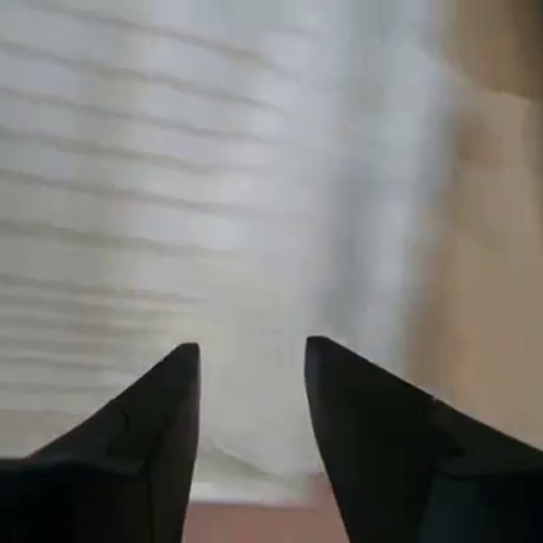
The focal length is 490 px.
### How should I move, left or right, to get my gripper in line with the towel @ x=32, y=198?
left

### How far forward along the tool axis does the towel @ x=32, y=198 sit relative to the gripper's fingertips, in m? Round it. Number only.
0.11

